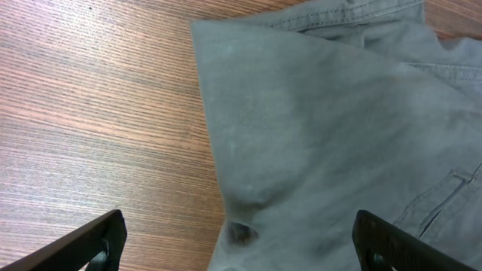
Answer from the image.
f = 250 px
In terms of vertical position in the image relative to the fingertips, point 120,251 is further down.
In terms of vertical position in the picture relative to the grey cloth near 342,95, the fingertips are further down.
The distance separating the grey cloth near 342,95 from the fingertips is 14.9 centimetres.
